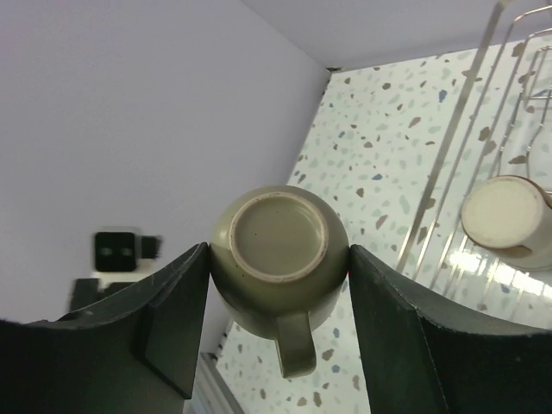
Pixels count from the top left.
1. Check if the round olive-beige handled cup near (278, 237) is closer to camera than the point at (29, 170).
yes
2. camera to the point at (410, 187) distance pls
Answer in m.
0.502 m
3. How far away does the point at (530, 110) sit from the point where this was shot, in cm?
40.4 cm
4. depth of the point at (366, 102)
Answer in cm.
63.5 cm
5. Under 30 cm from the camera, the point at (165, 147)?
no
